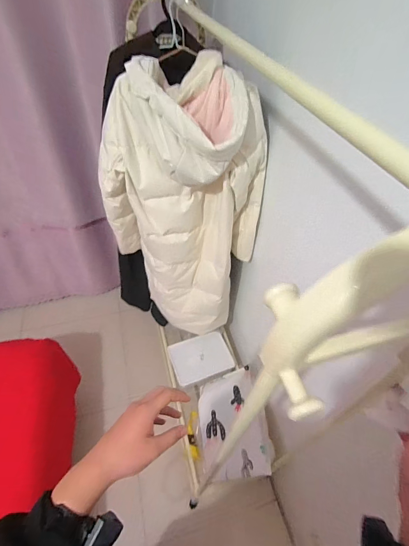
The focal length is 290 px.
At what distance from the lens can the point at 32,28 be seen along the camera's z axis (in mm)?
1059

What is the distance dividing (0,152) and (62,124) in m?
0.327

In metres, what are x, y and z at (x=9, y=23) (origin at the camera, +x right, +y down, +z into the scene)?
(-0.697, -0.890, 1.043)

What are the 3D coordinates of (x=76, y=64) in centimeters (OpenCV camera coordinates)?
(-50.1, -81.4, 114.6)

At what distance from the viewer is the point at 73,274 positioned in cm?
194.6

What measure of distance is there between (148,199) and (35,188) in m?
0.835

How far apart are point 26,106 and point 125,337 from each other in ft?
4.220

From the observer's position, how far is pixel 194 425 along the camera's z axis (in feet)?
4.407

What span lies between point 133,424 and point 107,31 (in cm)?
131.1

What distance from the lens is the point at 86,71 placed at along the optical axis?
1.160 metres

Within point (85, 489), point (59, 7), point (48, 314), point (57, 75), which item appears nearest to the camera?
point (85, 489)

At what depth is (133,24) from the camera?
0.918 m

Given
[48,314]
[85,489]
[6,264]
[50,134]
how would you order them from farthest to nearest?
[48,314] > [6,264] > [50,134] > [85,489]

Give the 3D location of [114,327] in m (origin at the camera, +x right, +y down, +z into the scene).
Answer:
(-0.564, 0.344, 1.838)

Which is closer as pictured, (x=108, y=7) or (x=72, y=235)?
(x=108, y=7)

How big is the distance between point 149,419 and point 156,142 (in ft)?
2.323

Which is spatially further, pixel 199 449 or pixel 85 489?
pixel 199 449

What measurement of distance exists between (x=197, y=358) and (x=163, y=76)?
1181mm

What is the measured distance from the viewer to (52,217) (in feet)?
5.238

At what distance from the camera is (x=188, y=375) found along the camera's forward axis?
58.04 inches

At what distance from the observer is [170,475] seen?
1422 mm

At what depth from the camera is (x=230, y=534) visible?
1577 millimetres

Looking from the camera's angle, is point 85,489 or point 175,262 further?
point 175,262
